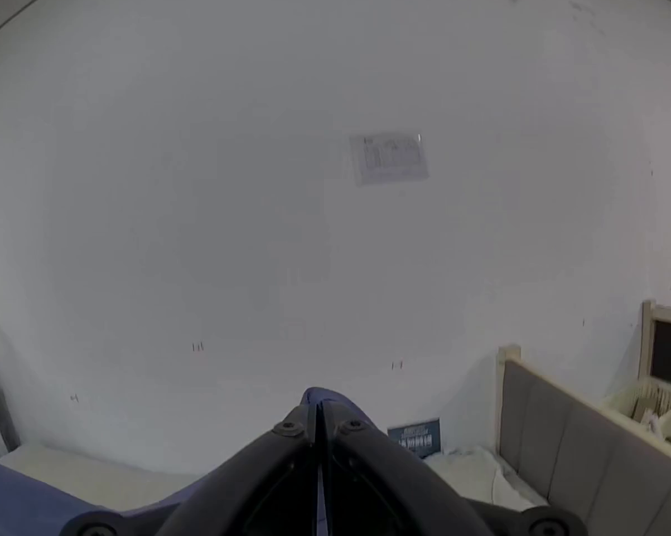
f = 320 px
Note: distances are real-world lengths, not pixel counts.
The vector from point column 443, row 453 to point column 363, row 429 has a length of 1036 mm.
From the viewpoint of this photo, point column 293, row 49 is 906 mm away.
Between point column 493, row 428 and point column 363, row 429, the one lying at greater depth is point column 493, row 428.
